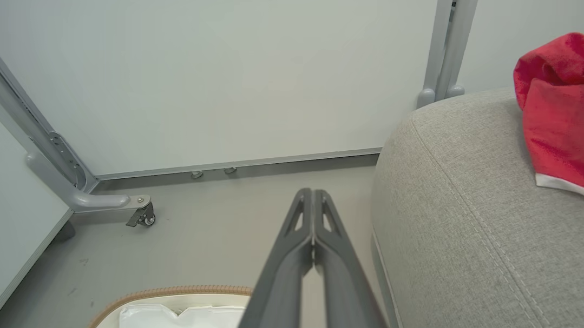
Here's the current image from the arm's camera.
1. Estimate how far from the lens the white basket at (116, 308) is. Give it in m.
0.394 meters
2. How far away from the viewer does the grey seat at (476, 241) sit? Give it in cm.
21.4 centimeters
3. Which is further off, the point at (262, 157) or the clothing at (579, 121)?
the point at (262, 157)
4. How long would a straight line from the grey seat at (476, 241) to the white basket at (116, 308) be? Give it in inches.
19.1 inches
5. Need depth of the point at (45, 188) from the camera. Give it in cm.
63.2 centimeters
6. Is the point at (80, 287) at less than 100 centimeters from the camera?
yes
